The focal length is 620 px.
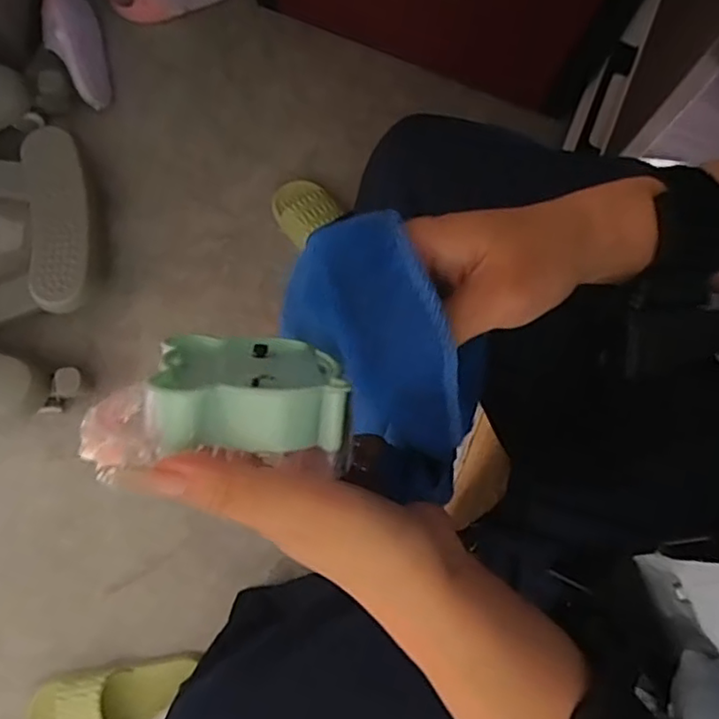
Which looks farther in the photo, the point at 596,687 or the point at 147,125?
the point at 147,125

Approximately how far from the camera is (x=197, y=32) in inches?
43.98

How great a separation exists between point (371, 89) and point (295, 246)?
35.3 centimetres

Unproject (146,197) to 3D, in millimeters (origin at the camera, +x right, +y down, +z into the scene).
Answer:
(-377, -286, 1075)

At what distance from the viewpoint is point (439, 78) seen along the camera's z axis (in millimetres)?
1131

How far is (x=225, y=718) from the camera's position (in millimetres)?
410

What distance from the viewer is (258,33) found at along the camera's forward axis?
1.125m

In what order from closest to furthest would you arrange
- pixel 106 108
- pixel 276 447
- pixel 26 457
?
pixel 276 447 < pixel 26 457 < pixel 106 108

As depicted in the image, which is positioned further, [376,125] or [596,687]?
[376,125]

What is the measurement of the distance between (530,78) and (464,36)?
0.412ft

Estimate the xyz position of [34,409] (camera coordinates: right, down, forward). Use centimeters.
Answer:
(-50.0, 7.7, 93.9)

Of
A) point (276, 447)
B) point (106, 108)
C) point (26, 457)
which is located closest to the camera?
point (276, 447)

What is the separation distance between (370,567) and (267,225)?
881 mm

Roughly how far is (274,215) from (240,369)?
824 mm

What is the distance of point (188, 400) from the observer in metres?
0.215

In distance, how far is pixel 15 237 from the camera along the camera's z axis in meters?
1.111

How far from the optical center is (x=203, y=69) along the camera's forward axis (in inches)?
43.67

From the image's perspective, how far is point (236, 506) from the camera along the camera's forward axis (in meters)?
0.218

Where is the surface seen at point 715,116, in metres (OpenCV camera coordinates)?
(0.360, -0.246, 0.630)

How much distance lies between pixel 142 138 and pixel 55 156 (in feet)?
0.703

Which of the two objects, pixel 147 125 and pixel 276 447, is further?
pixel 147 125

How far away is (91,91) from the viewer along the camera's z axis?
40.60 inches

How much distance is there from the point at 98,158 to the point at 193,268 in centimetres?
25.3
